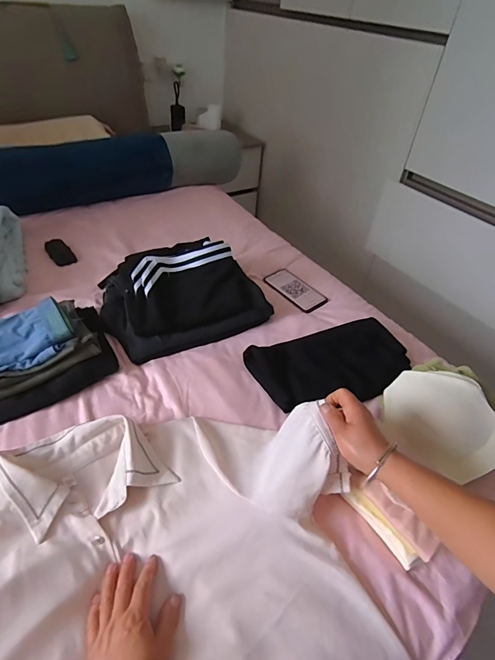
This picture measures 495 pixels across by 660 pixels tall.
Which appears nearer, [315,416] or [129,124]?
[315,416]

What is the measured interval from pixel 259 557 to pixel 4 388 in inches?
19.09

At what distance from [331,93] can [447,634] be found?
182.1 centimetres

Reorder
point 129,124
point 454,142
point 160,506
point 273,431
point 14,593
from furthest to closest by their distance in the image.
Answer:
point 129,124, point 454,142, point 273,431, point 160,506, point 14,593

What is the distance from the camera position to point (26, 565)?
47.4 cm

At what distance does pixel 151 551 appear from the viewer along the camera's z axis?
1.686ft

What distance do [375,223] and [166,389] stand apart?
105.0cm

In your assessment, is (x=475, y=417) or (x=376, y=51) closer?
(x=475, y=417)

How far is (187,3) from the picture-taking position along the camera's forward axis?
1.77 meters

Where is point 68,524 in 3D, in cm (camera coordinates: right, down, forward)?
(-24.1, 26.2, 51.9)

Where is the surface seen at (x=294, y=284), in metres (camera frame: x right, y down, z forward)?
(0.118, -0.115, 0.972)

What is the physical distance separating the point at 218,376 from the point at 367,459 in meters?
0.34

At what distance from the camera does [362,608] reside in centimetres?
47.4

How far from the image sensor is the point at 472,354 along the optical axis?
129.4cm

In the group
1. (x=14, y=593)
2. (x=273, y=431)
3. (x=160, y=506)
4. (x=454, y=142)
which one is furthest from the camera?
(x=454, y=142)

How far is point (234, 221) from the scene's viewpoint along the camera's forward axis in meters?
1.19

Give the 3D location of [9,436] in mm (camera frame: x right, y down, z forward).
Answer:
(-373, 167, 604)

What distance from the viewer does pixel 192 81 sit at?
1947 millimetres

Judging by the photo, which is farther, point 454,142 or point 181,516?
point 454,142

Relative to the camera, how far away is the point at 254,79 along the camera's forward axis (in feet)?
6.03

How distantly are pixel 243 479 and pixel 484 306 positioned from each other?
98.4cm

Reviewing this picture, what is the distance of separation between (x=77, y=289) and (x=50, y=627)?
65.6cm

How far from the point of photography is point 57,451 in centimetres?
58.7
